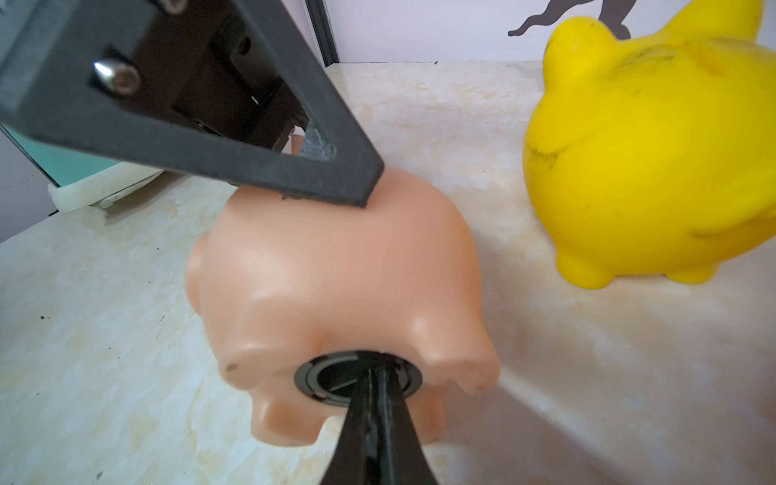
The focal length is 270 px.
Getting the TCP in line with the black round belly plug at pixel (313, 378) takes 22mm left and 9mm up.
